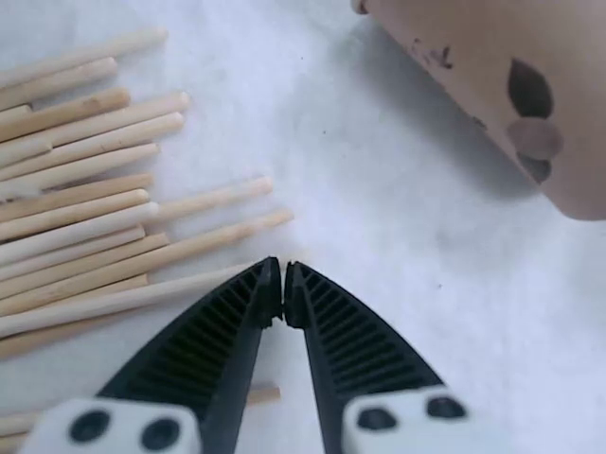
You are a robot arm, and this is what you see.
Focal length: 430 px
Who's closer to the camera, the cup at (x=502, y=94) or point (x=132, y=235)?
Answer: Comparing how far the cup at (x=502, y=94) and point (x=132, y=235) are from the camera, the nearer is the cup at (x=502, y=94).
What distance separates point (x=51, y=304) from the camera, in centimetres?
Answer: Point (x=51, y=304) has a depth from the camera of 14.0 centimetres.
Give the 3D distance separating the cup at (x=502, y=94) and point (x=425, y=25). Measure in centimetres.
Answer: In the real scene, the cup at (x=502, y=94) and point (x=425, y=25) are separated by 2.7 centimetres, point to point.
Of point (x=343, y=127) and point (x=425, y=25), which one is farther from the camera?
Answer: In terms of distance to the camera, between point (x=425, y=25) and point (x=343, y=127) the larger belongs to point (x=343, y=127).
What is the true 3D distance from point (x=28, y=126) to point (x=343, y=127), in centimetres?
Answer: Point (x=28, y=126) and point (x=343, y=127) sit about 10.4 centimetres from each other.
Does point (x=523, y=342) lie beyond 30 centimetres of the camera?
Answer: Nope.
